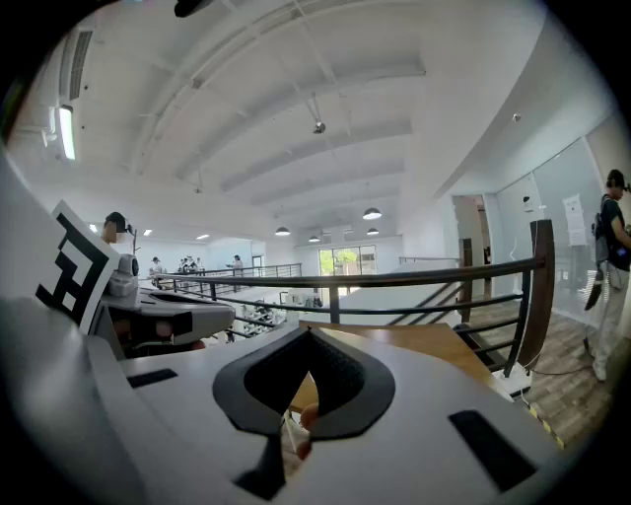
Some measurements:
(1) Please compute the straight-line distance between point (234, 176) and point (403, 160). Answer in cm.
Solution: Roughly 418.3 cm.
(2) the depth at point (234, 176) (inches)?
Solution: That's 125.1 in.
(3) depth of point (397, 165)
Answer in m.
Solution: Estimated at 3.166 m.
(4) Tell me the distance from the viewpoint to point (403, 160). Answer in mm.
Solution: It's 2990 mm away.
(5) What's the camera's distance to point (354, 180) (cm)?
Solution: About 382.7 cm.
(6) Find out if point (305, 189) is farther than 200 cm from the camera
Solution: Yes
